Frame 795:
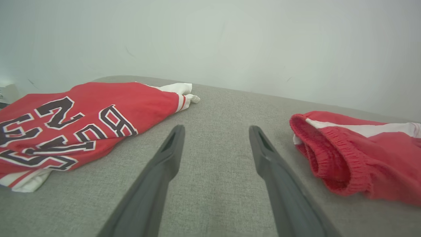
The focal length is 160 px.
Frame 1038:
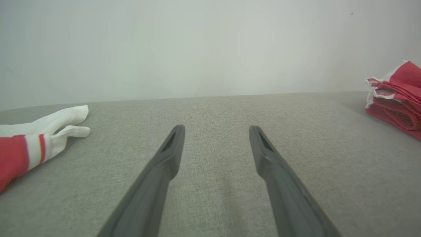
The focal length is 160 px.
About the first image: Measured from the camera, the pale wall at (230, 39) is 53 cm away.
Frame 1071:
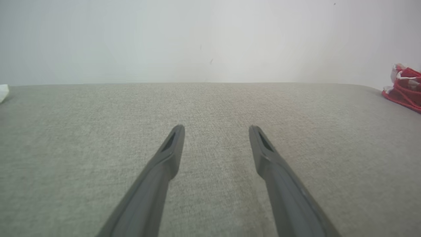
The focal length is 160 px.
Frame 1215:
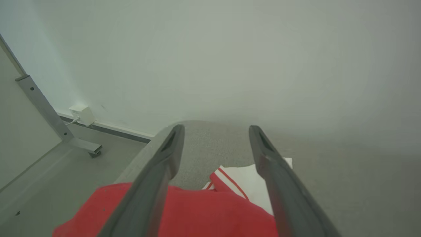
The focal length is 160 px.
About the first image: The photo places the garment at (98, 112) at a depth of 21 cm.
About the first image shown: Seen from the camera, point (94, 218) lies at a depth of 14 cm.
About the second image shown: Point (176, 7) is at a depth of 40 cm.
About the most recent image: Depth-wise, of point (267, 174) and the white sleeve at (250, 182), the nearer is point (267, 174).
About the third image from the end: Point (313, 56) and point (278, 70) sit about 13 cm from each other.
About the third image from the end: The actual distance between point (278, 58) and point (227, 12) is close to 22 cm.
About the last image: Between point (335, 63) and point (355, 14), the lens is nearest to point (355, 14).
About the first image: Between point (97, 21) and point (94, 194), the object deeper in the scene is point (97, 21).
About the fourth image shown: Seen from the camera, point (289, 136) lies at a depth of 48 cm.
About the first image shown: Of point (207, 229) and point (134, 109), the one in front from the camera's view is point (207, 229).
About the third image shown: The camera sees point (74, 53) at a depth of 36 cm.
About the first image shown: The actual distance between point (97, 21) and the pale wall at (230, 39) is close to 44 cm.
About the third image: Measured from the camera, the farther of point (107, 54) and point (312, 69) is point (312, 69).
